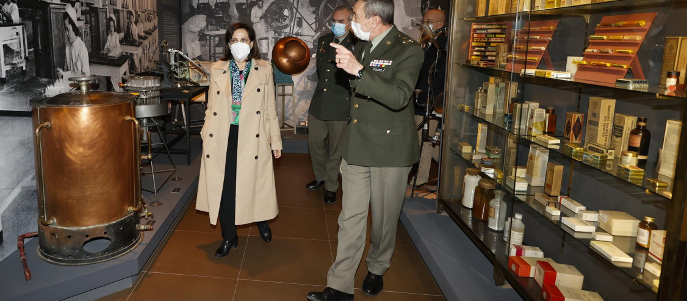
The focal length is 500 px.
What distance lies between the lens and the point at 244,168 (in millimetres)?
3444

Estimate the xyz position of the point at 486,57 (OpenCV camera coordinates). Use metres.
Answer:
(1.07, -0.70, 3.74)

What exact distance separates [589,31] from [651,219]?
1.15 metres

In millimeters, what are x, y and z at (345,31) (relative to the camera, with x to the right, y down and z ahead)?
(20, -1109, 4642)

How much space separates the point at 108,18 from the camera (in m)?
5.02

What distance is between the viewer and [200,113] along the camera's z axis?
332 inches

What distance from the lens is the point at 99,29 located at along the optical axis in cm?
474

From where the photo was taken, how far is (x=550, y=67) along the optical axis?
3.14 meters

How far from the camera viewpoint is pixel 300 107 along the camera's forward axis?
27.6ft

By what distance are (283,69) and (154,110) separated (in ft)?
11.6

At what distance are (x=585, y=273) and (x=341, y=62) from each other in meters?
1.84

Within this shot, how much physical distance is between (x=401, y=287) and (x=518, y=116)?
133 cm

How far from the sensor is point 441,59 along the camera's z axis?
4901mm

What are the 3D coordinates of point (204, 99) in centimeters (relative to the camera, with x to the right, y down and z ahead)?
(-197, -72, 702)

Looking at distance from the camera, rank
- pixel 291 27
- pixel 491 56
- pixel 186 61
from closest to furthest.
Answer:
pixel 491 56 → pixel 186 61 → pixel 291 27

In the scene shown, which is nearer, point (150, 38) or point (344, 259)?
point (344, 259)

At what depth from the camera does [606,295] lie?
2.70 metres

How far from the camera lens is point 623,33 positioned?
2394 mm

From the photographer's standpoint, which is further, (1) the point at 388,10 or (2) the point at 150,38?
(2) the point at 150,38

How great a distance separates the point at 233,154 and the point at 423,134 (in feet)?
6.95

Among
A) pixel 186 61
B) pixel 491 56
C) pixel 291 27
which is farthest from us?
pixel 291 27

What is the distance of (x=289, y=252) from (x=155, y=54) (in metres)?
4.38

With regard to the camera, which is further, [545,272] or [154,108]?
[154,108]
